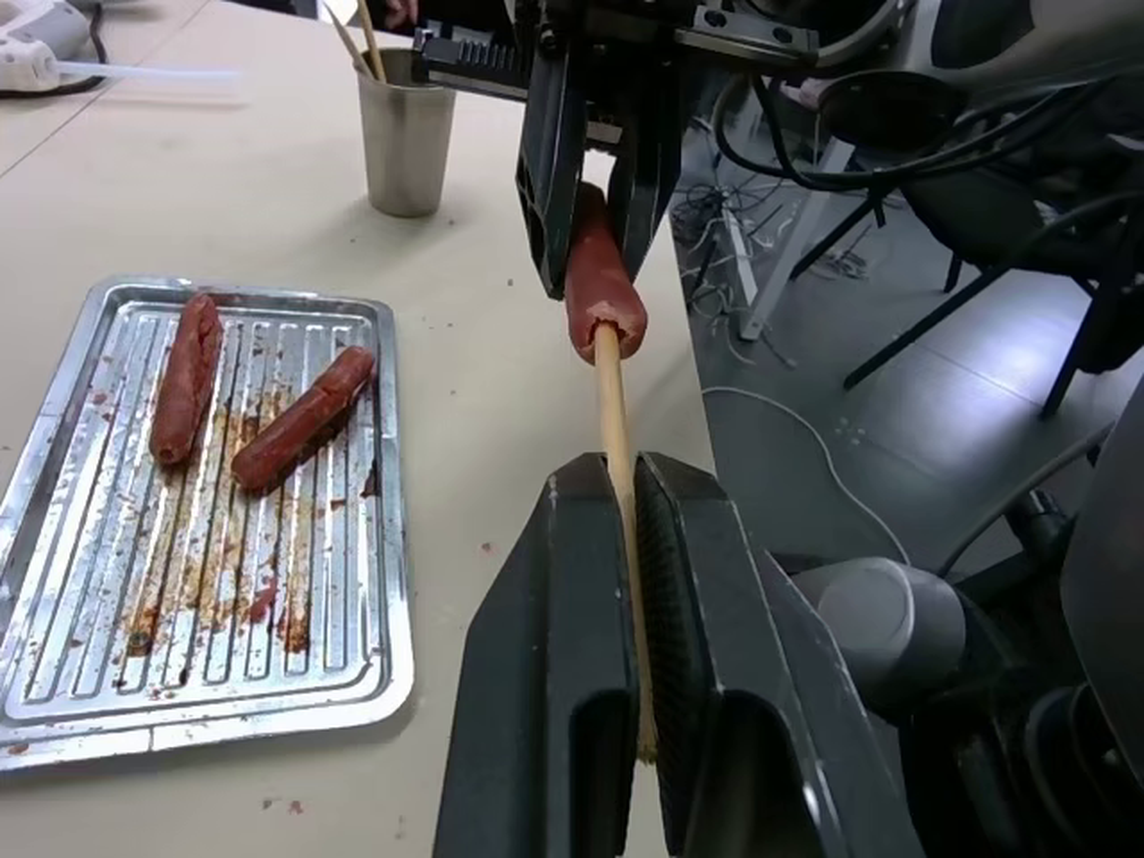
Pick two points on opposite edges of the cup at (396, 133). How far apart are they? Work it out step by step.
Actual size: about 5.2 cm
Edge pixels: (363, 133), (449, 133)
Size in the image = 449 - 363 = 86 px
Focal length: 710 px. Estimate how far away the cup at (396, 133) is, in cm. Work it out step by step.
Depth = focal length * actual size / size in the image = 710 * 5.2 / 86 = 42.9 cm
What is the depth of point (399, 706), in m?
0.223
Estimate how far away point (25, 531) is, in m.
0.240
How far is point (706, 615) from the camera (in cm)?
6.3
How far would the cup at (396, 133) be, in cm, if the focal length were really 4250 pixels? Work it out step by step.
Depth = focal length * actual size / size in the image = 4250 * 5.2 / 86 = 257.0 cm
